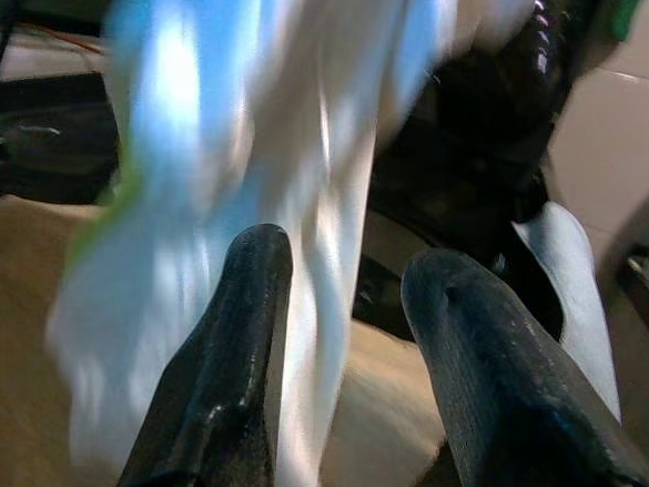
- Where along the depth axis is pixel column 439, row 362, counting from the camera?
(A) 0.084 m
(B) 0.125 m
(C) 0.038 m
(D) 0.057 m
- (A)
- How far is pixel column 485, row 277 away from pixel column 498, row 290?
- 0.004 m.
- Is pixel column 550, row 394 further away from the camera than pixel column 485, row 277?
(A) No
(B) Yes
- (A)
- How far off is pixel column 180, row 411 from whoever took this picture?
(A) 0.058 m
(B) 0.093 m
- (A)
- Can you estimate how far pixel column 180, row 411 is from pixel column 439, row 362?
(A) 0.096 m
(B) 0.194 m
(C) 0.048 m
(D) 0.391 m
- (C)
